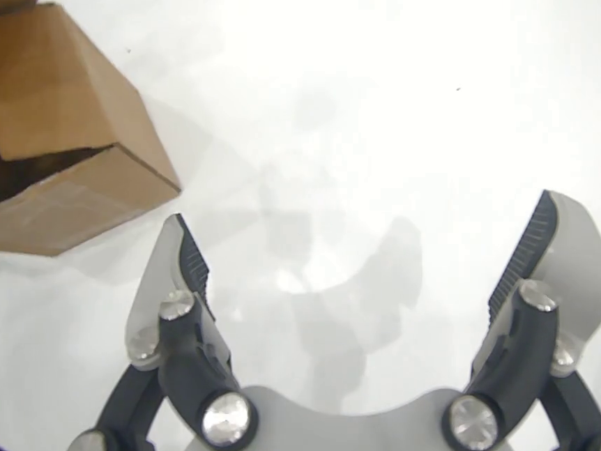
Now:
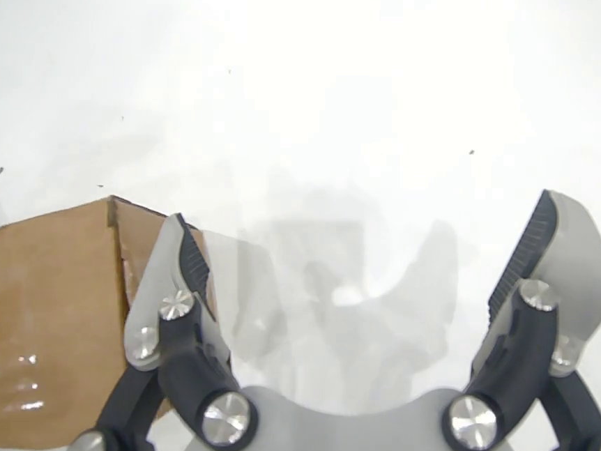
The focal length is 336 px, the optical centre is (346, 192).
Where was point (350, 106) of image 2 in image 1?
[364, 33]
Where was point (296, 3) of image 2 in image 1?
out of view
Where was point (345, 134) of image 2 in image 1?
[357, 53]
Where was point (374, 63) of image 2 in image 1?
[389, 3]
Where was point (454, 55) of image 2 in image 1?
[455, 12]
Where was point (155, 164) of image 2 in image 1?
[183, 42]
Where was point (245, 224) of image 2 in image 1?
[261, 109]
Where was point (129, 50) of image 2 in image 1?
out of view
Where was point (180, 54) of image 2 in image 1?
out of view
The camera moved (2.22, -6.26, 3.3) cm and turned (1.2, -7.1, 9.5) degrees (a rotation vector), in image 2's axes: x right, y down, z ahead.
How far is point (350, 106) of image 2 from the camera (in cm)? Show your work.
In image 1: (364, 33)
Lens distortion: small
With the camera's turn undone = (364, 33) rotated by (-1.2, 7.1, -9.5) degrees = (380, 36)
Shift in y = 36 - 106 = -70 px
Pixels from centre = 36 - 192 = -156 px
Depth = (focal length × move down - pixels from centre × move ahead) / shift = (336 × (-6.26) - (-156) × 3.3) / (-70) = (-2103.36 - (-514.8)) / (-70) = -1588.56 / (-70) = 22.7 cm
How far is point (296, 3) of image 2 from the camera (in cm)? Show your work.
In image 1: out of view, so can't triangulate
Estimated depth ≈ 24.4 cm
